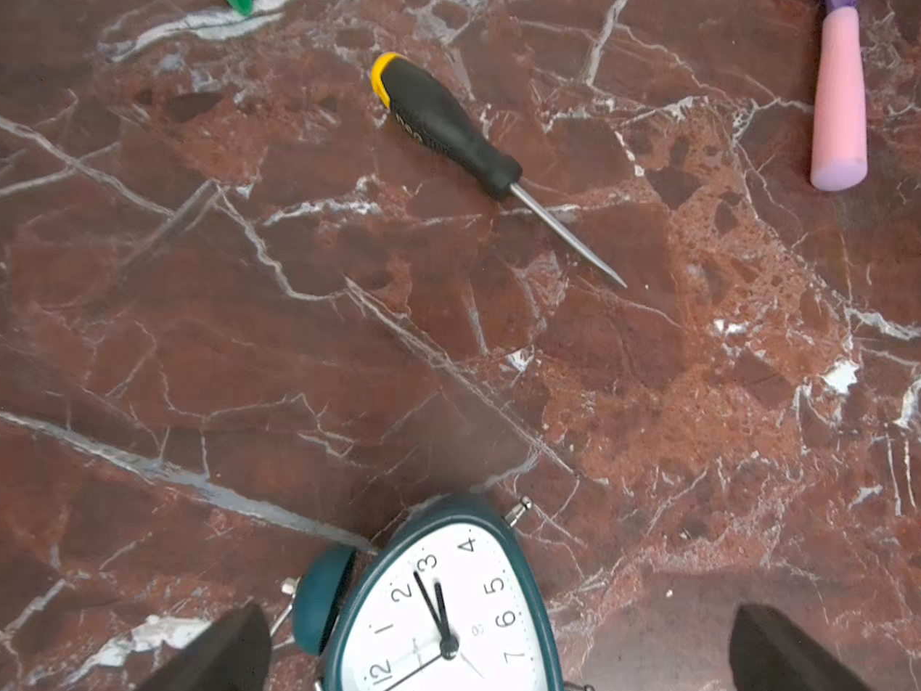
the alarm @ x=444, y=647 ahead of fingertips along the tool axis: 1.8in
finger-to-black-handled screwdriver @ x=444, y=123 gap: 8.3in
left-right and up-down from the gripper's centerline to the alarm @ x=444, y=647: left: 0.7in and down: 2.8in
